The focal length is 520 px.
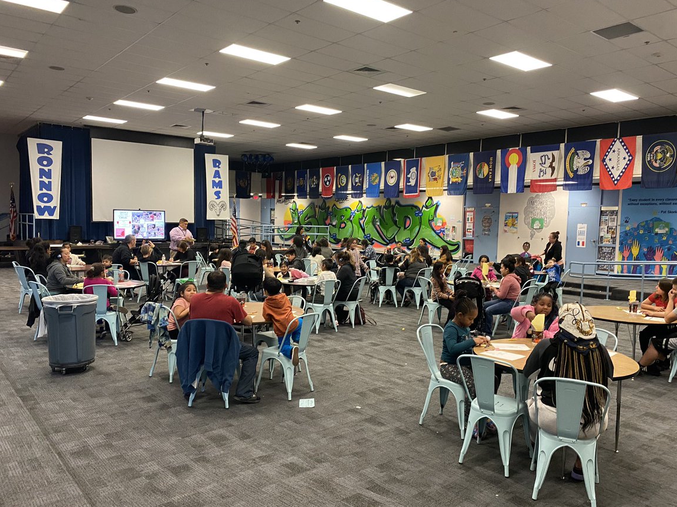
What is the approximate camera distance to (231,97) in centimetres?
1034

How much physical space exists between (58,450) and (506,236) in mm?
13768

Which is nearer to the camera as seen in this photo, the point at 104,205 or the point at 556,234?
the point at 556,234

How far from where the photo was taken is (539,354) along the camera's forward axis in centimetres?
326

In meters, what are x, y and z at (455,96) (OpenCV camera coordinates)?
(2.23, -2.99, 9.84)

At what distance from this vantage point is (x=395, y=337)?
727 centimetres

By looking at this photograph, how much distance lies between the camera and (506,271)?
7.07 meters

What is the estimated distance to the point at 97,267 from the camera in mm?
6313

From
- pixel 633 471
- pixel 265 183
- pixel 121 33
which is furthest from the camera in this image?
pixel 265 183

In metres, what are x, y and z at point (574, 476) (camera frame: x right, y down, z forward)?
(1.53, 1.44, 3.31)

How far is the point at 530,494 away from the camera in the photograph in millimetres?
3146

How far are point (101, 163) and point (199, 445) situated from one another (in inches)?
498

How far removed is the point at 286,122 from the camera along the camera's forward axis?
13.1m

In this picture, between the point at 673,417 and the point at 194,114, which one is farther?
the point at 194,114

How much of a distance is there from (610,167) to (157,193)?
1211 cm

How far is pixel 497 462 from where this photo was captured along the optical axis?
356 centimetres

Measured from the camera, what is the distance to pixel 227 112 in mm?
11951

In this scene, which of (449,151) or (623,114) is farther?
(449,151)

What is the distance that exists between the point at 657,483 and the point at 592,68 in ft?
20.8

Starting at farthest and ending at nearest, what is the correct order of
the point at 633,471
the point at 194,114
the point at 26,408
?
the point at 194,114, the point at 26,408, the point at 633,471

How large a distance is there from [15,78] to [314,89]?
5.22m

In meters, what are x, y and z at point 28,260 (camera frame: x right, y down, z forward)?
(-4.93, 0.11, 8.24)

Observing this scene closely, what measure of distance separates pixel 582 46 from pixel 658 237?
761cm
